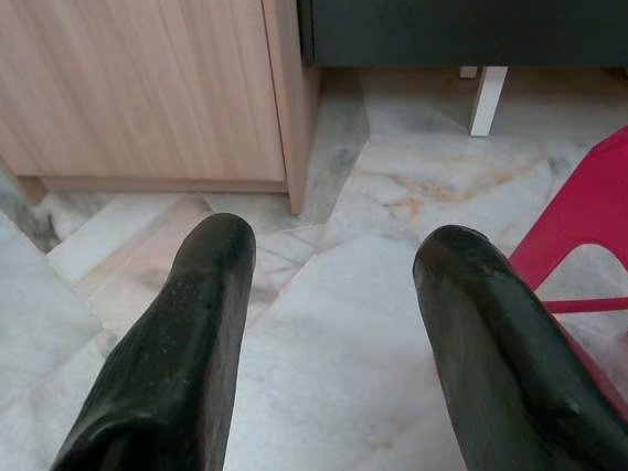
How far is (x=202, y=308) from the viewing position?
2.59 inches

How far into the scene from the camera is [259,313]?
2.389ft

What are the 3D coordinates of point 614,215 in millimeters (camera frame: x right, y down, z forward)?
(203, -13, 305)

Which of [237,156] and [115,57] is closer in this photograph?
[115,57]

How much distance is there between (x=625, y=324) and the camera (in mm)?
694

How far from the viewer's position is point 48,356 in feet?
2.29

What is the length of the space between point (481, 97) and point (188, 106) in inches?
22.98

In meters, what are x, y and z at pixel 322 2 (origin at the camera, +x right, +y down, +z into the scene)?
(0.014, -0.373, 0.710)

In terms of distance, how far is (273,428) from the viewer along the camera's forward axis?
0.61m

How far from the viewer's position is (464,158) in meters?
0.95

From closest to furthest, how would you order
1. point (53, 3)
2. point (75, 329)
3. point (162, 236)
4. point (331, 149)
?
point (53, 3) → point (75, 329) → point (162, 236) → point (331, 149)

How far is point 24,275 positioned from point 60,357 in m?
0.21

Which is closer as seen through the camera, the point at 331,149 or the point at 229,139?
the point at 229,139

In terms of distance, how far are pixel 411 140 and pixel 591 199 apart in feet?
2.24

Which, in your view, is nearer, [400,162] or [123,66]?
[123,66]

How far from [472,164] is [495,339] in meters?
0.93

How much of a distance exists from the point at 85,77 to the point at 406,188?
0.60m

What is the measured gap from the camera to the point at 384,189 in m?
0.90

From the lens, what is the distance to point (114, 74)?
662 millimetres

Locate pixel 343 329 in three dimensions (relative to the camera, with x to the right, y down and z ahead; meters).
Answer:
(0.046, 0.147, 0.705)

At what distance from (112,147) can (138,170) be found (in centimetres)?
6.1

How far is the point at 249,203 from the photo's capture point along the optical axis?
88.9 cm

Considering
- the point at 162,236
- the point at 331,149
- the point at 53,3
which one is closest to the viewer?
the point at 53,3
